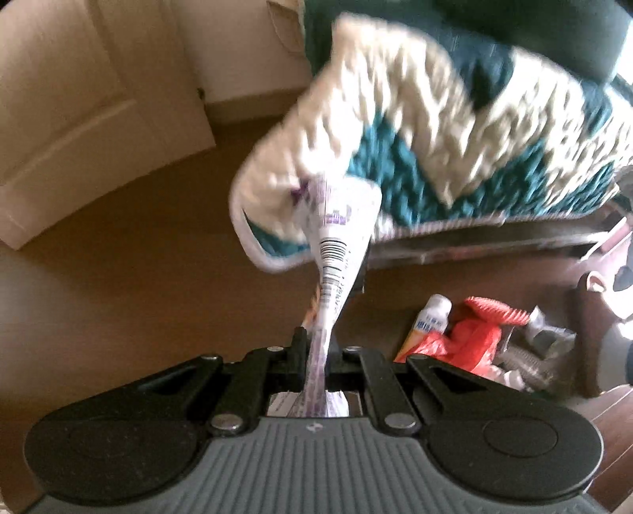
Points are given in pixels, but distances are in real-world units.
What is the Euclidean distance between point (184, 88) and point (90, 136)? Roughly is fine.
About 25 cm, straight-line.
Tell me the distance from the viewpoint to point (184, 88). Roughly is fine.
It's about 51 cm away.
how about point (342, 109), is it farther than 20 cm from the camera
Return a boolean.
false
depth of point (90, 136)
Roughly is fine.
Close to 48 cm.
